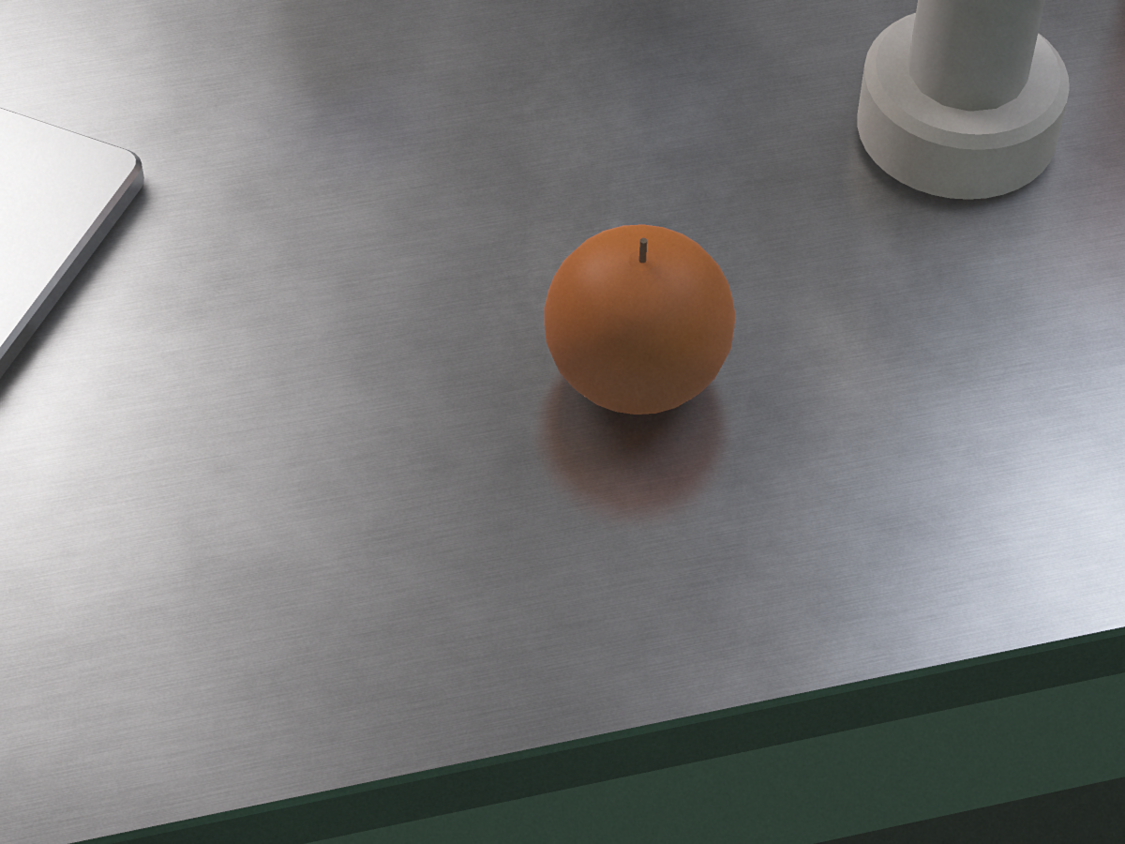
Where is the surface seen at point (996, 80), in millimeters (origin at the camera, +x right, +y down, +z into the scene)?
(162, -127, 928)

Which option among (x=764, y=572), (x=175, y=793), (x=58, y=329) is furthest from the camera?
(x=58, y=329)

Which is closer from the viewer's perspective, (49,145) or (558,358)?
(558,358)

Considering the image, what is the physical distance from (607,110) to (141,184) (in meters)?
0.18

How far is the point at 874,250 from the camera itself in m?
0.94

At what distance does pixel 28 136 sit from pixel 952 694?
410 millimetres

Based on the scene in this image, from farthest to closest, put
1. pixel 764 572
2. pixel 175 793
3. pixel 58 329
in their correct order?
1. pixel 58 329
2. pixel 764 572
3. pixel 175 793

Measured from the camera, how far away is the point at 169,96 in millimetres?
989

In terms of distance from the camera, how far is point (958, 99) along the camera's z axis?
93.6 centimetres

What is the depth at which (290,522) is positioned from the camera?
86.0cm

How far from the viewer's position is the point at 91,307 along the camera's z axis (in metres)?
0.92

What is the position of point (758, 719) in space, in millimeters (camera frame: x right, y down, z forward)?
(65, 99, 823)

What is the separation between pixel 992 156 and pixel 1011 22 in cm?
5.4

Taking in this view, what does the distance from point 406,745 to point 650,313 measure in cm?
16.8

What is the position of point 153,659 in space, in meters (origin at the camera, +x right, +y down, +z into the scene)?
(-0.136, 0.079, 0.825)

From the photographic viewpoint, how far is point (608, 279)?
85.1 cm

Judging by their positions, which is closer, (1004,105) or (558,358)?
(558,358)

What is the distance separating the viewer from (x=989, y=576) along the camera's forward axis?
0.85 meters

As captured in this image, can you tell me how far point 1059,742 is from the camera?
43.5 cm

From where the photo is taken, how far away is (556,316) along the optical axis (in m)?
0.86

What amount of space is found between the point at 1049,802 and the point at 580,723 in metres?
0.39

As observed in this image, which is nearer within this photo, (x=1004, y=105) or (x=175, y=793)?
(x=175, y=793)

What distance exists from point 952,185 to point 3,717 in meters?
0.40
